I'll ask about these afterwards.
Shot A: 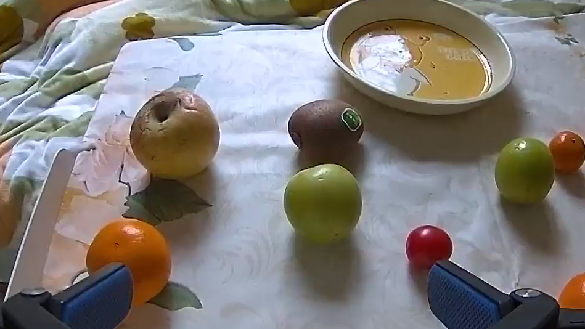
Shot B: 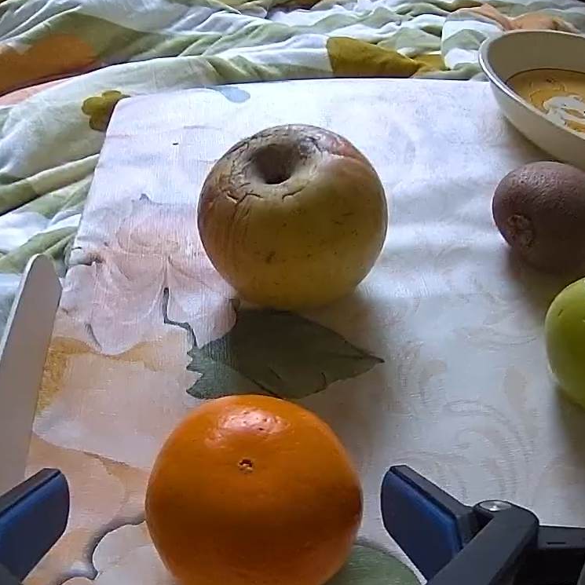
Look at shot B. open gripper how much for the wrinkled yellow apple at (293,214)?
0.068 m

